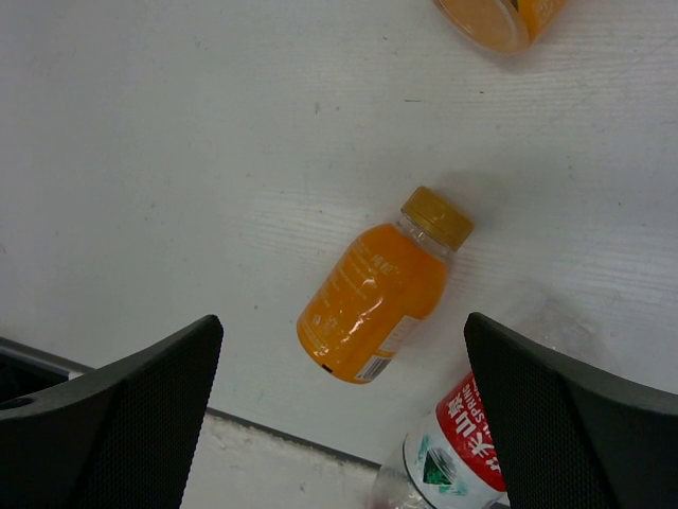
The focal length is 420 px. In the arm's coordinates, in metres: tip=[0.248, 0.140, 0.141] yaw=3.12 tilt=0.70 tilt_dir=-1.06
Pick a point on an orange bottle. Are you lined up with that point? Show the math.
Orange bottle: pixel (387, 281)
Spot straight below the gripper: (408, 251)
Gap right in the image ≈ -0.009 m
Gap up in the image ≈ -0.015 m
Image right, in the arm's axes = (cos(yaw), sin(yaw)) = (cos(3.12), sin(3.12)) = (-1.000, 0.022)
Image up, in the arm's axes = (-sin(yaw), cos(yaw)) = (-0.022, -1.000)
Move = gap right * image right + gap up * image up = -0.009 * (-1.000, 0.022) + (-0.015) * (-0.022, -1.000) = (0.009, 0.015) m
Goal = tip + move = (0.248, 0.140) + (0.009, 0.015) = (0.257, 0.155) m
Distance to move = sqrt(0.009^2 + 0.015^2) = 0.017 m
Lined up (within 0.02 m)? 0.017 < 0.02, so yes
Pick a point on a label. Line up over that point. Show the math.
Label: pixel (448, 451)
Spot straight below the gripper: (408, 251)
Gap right in the image ≈ 0.032 m
Gap up in the image ≈ -0.112 m
Image right, in the arm's axes = (cos(yaw), sin(yaw)) = (cos(3.12), sin(3.12)) = (-1.000, 0.022)
Image up, in the arm's axes = (-sin(yaw), cos(yaw)) = (-0.022, -1.000)
Move = gap right * image right + gap up * image up = 0.032 * (-1.000, 0.022) + (-0.112) * (-0.022, -1.000) = (-0.030, 0.113) m
Goal = tip + move = (0.248, 0.140) + (-0.030, 0.113) = (0.218, 0.253) m
Distance to move = sqrt((-0.030)^2 + 0.113^2) = 0.117 m
Already lined up (within 0.02 m)? 0.117 >= 0.02, so no
